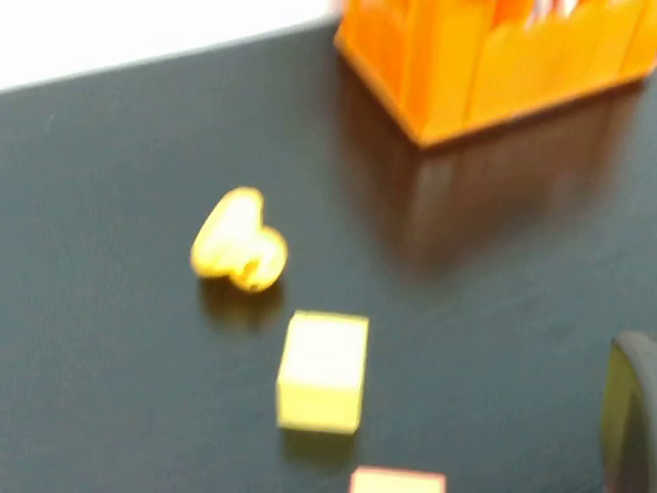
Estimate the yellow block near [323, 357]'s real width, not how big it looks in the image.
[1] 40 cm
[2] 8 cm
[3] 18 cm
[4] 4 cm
[4] 4 cm
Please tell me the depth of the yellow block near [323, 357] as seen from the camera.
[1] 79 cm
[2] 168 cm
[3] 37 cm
[3] 37 cm
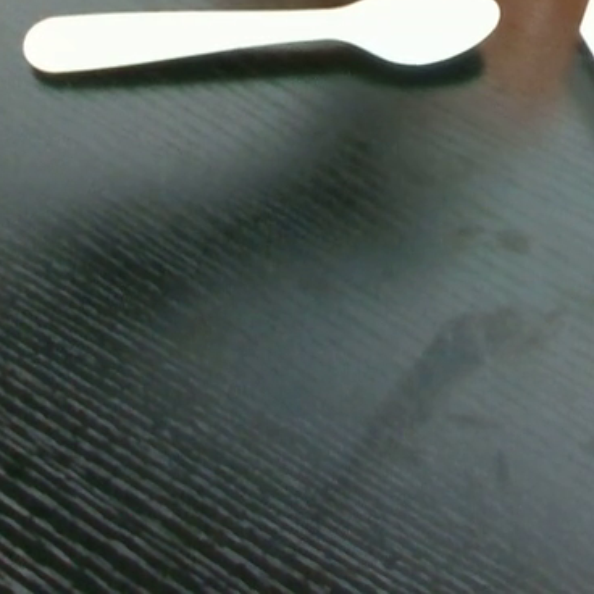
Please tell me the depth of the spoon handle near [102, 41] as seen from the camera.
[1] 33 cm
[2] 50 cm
[1] 33 cm
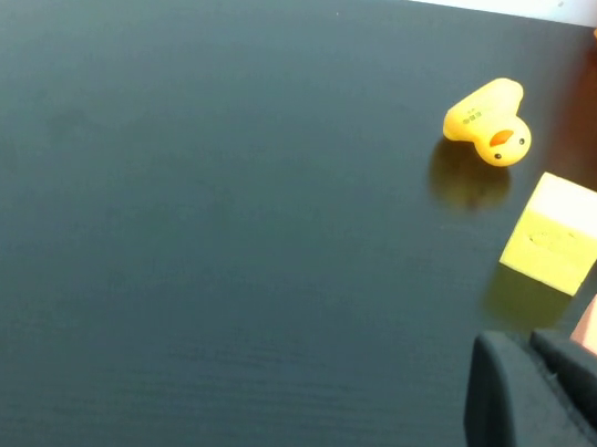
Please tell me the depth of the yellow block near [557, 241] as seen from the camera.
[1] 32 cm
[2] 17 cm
[1] 32 cm
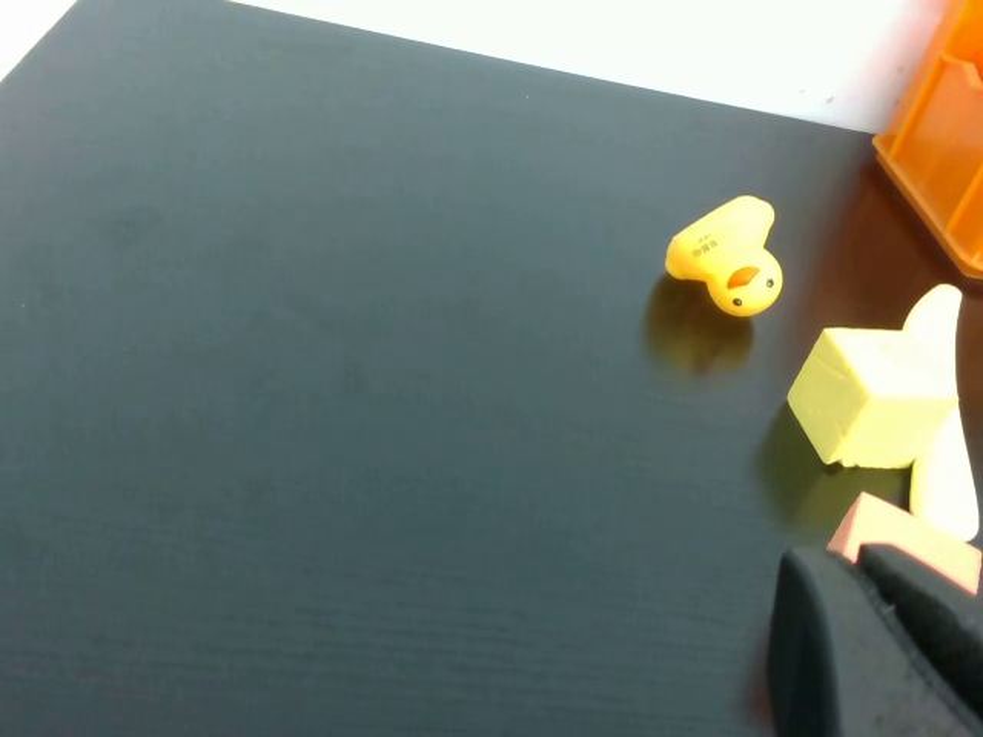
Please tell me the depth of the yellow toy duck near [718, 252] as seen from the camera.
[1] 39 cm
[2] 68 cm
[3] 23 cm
[1] 39 cm
